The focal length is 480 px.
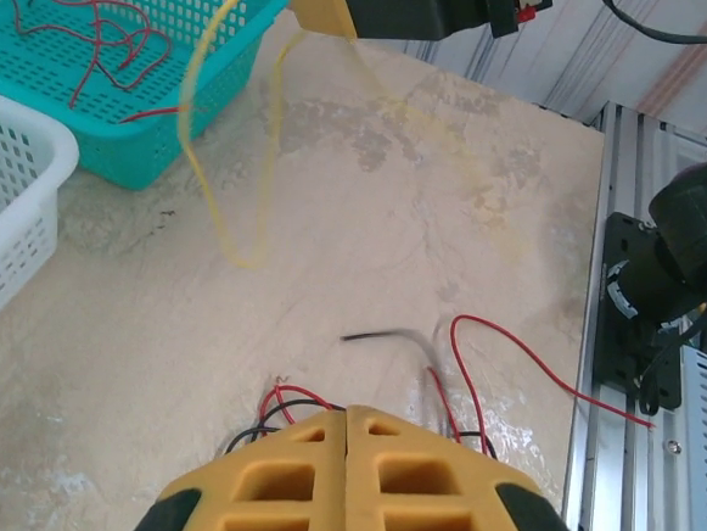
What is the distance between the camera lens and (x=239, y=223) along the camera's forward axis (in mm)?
418

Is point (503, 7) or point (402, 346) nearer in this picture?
point (503, 7)

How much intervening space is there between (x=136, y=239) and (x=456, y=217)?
0.968 ft

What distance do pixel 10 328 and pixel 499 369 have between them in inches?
14.61

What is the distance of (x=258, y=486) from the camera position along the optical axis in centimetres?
7.3

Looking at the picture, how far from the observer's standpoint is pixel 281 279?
1.296 feet

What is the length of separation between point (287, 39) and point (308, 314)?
1.248ft

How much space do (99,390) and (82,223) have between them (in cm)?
14.8

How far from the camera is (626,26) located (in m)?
0.559

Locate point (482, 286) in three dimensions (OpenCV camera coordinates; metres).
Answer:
(0.115, 0.019, 0.429)

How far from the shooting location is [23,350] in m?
0.325

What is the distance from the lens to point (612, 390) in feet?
1.301

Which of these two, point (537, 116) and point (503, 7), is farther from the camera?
point (537, 116)

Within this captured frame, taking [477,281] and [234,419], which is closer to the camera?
[234,419]

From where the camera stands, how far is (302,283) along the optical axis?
39.7cm

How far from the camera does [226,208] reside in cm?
42.4

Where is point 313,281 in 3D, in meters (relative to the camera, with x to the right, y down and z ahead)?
(-0.034, 0.014, 0.400)

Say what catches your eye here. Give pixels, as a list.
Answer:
- yellow cable (242, 262)
